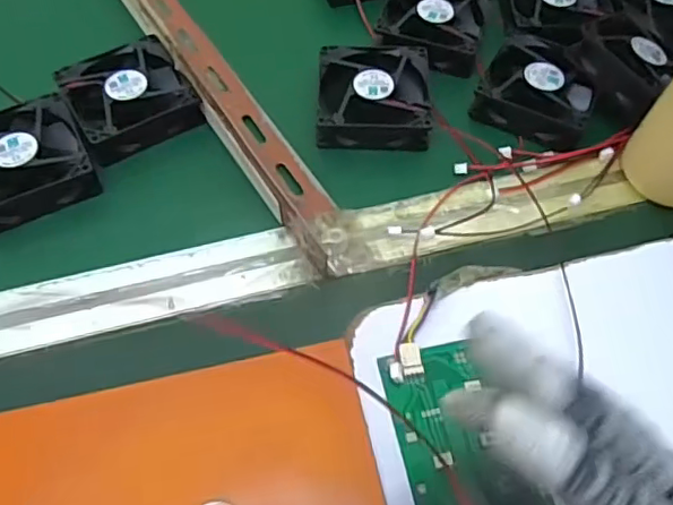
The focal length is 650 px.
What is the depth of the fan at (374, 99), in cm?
46.7
